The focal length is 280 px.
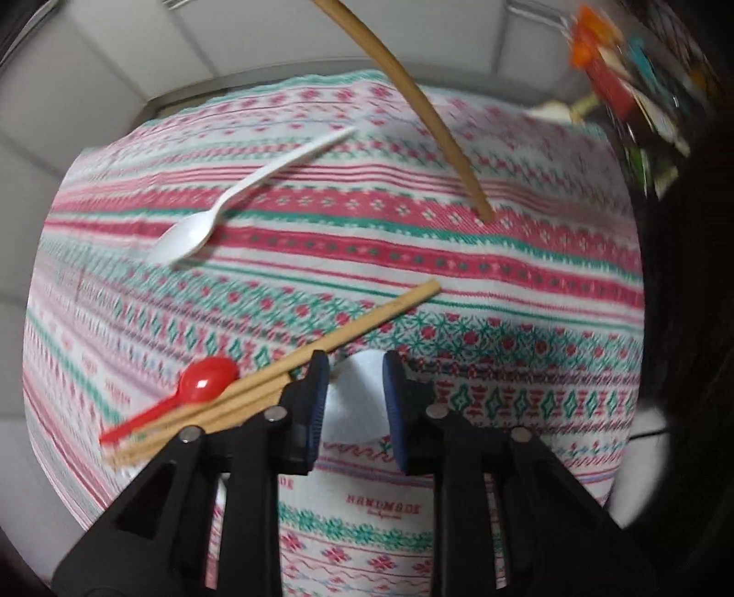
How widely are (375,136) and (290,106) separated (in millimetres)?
87

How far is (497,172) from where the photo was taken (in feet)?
0.51

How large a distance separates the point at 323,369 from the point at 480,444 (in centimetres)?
6.4

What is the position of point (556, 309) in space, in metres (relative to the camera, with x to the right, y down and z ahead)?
(0.114, 0.010, 0.130)

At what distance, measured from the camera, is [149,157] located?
21.7 centimetres

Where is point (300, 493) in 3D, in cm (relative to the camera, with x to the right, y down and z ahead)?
(-3.1, 11.3, 12.8)

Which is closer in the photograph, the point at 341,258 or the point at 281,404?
the point at 281,404

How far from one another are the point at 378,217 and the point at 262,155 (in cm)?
10.8

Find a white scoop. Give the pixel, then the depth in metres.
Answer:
[353, 404], 0.135 metres

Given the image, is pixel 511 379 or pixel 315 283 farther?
pixel 315 283

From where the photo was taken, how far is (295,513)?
12.5cm

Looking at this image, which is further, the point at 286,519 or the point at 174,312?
the point at 174,312

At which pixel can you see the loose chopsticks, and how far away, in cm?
(294, 363), 13.8 cm

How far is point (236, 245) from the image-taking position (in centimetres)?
17.5

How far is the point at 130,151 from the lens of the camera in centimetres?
23.2

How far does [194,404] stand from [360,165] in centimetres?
18.3

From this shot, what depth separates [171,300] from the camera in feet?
0.58

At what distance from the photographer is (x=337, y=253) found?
0.531 ft

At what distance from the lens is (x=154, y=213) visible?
197mm
